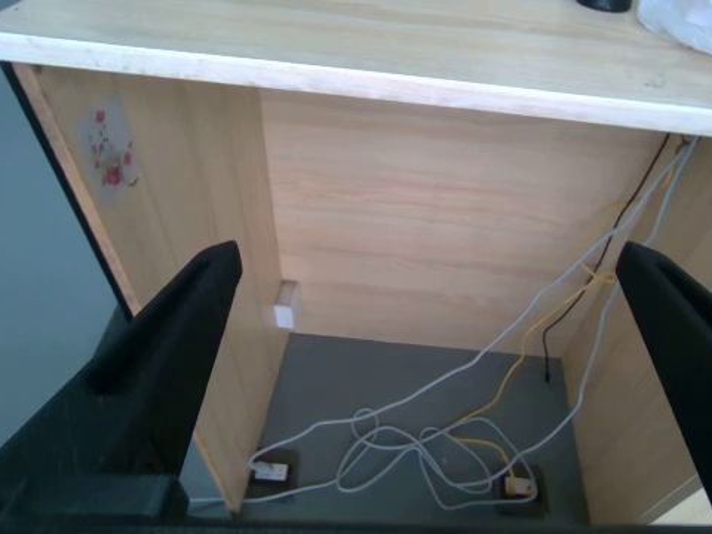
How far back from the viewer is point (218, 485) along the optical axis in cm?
93.7

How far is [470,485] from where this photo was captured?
1089mm

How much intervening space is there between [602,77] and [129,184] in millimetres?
442

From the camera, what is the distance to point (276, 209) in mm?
1070

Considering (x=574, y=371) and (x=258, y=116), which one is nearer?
(x=258, y=116)

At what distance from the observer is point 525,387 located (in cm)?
123.1

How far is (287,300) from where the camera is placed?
1.176 metres

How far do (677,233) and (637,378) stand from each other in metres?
0.287

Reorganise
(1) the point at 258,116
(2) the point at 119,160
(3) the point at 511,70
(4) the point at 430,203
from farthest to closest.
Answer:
(4) the point at 430,203
(1) the point at 258,116
(2) the point at 119,160
(3) the point at 511,70

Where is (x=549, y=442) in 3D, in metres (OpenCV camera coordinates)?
(0.463, 0.421, 1.143)

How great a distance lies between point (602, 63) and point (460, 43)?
4.16 inches

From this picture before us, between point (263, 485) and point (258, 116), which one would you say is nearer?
point (258, 116)

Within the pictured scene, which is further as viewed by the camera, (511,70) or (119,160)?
(119,160)

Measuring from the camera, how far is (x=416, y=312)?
1.250 m

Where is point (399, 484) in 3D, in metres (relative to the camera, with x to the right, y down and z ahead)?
(0.099, 0.487, 1.097)

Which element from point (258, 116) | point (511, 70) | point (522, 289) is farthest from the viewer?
point (522, 289)

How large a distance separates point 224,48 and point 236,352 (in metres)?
0.670

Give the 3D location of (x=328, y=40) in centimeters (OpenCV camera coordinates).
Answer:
(-1.9, -15.9, 35.3)

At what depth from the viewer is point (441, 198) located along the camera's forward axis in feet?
3.273

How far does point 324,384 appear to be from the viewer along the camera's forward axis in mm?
1250

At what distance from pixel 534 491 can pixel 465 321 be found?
0.423m

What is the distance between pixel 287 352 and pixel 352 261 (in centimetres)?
32.8

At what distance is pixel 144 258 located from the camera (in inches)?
22.21
